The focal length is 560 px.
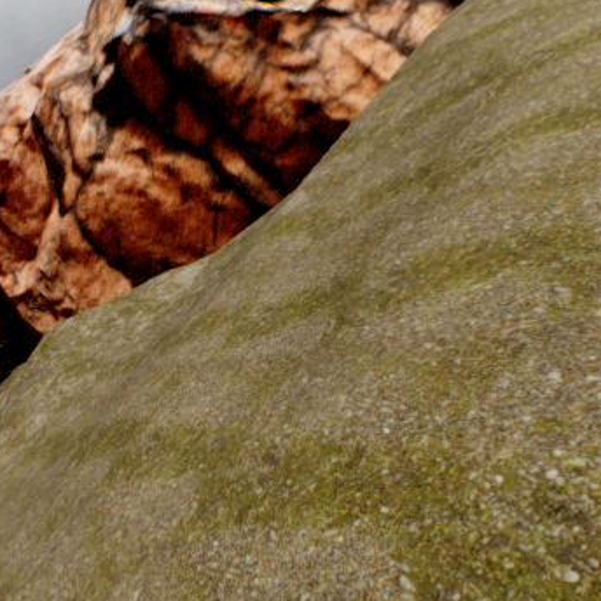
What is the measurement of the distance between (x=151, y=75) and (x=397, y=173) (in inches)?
518

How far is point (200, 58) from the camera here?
19895mm

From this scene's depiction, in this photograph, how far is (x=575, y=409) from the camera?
4300 millimetres

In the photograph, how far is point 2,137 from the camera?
2476cm

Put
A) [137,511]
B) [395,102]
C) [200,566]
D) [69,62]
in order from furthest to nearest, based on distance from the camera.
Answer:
[69,62]
[395,102]
[137,511]
[200,566]

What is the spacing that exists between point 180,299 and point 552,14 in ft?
40.7

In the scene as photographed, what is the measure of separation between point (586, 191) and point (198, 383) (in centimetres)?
597

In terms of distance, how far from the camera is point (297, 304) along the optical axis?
938 cm

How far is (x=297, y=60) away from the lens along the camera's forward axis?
19825mm

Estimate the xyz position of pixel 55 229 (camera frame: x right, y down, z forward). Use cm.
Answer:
(-1067, -306, 2296)

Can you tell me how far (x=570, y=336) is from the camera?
4985mm

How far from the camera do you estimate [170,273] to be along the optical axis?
22.2 metres

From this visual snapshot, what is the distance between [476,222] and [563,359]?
10.1 ft

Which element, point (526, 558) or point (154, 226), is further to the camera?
point (154, 226)

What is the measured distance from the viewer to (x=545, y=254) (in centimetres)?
619

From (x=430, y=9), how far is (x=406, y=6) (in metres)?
0.83

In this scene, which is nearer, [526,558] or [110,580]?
[526,558]

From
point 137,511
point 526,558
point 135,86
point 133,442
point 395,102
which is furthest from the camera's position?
point 135,86

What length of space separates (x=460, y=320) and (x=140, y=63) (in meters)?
18.6

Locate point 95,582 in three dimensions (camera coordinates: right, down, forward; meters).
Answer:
(-2.32, 3.19, 5.86)

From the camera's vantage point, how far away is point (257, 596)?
14.2ft

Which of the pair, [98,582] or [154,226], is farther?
[154,226]

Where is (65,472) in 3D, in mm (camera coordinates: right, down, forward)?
(-4669, 3426, 10319)
